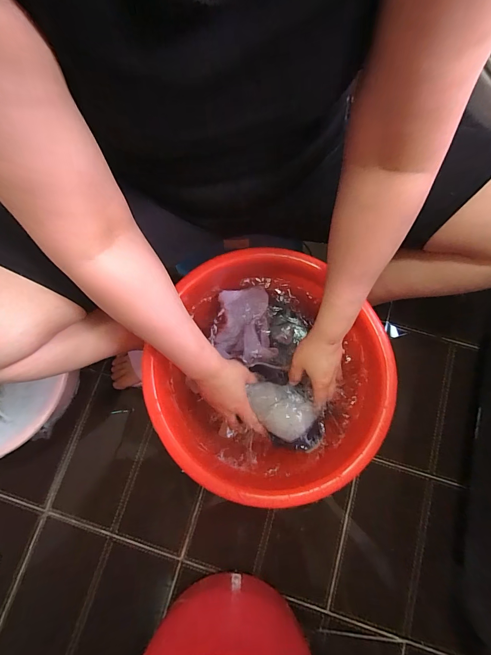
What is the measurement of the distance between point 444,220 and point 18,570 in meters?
0.99

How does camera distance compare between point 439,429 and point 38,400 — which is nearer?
point 38,400

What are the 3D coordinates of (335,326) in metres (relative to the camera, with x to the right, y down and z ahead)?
(0.119, -0.001, 0.426)

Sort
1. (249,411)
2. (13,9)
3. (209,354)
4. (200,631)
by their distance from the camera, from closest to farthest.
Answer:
(13,9), (209,354), (249,411), (200,631)

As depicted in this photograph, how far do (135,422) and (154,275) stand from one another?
119.2cm

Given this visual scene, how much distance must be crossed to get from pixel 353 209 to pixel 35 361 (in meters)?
0.42

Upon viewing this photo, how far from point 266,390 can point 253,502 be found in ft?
0.54

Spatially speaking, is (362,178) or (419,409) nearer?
(362,178)

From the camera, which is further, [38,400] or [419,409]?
[419,409]

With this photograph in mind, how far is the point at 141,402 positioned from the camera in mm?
1433

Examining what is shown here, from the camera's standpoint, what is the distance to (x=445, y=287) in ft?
1.63

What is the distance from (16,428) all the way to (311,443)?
1.700ft

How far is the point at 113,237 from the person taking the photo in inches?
12.26

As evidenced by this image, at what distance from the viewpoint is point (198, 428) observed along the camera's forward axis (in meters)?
0.51

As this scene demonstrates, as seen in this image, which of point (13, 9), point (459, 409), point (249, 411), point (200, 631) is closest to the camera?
point (13, 9)

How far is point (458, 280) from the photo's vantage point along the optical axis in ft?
1.54

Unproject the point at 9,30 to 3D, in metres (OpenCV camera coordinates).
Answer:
(-0.132, -0.166, 0.180)

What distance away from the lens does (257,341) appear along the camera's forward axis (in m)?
0.55

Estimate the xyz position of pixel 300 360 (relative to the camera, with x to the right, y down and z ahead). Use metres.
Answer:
(0.082, 0.049, 0.475)

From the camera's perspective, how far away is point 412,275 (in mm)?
492

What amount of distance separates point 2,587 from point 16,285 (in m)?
0.67

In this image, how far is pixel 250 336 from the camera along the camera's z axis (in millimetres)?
554

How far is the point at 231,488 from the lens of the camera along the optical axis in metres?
0.41
